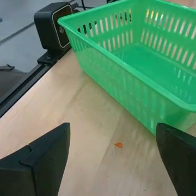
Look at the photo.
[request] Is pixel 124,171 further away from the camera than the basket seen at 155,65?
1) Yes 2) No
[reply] 2) No
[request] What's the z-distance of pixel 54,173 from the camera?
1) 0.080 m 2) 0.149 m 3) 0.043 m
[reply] 1) 0.080 m
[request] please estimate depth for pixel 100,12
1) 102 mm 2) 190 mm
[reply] 2) 190 mm
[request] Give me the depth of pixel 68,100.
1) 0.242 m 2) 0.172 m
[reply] 2) 0.172 m
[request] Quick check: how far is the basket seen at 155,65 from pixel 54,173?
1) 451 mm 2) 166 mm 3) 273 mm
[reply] 2) 166 mm
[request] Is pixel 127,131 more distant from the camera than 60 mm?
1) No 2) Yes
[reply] 2) Yes
